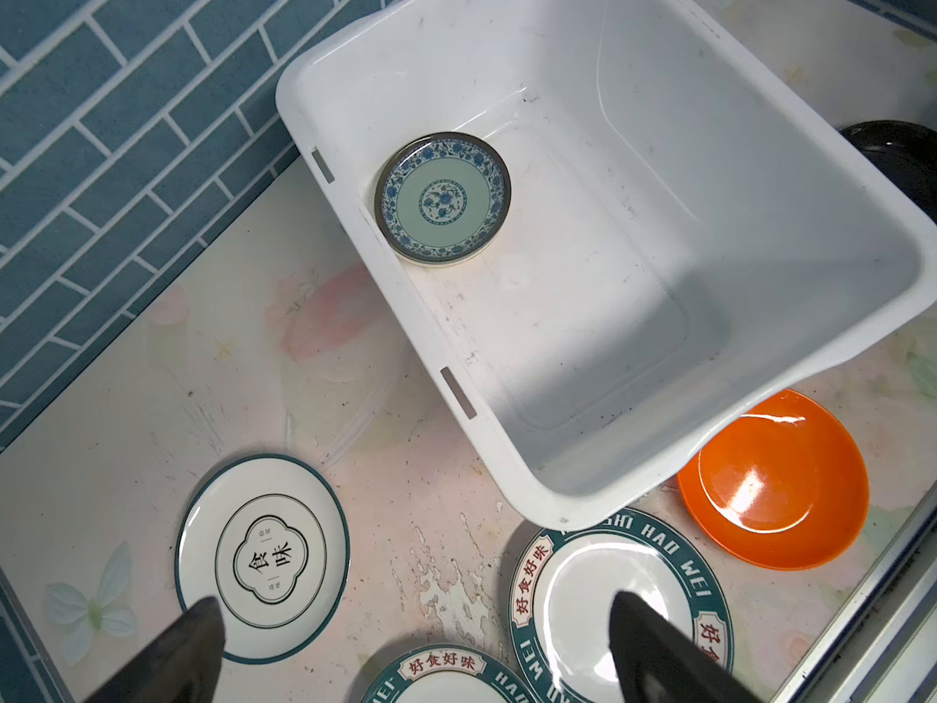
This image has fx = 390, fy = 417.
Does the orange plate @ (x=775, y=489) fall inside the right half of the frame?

yes

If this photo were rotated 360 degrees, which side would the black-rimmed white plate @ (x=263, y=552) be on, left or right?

left

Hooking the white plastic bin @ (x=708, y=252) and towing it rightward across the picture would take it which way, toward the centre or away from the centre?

away from the centre

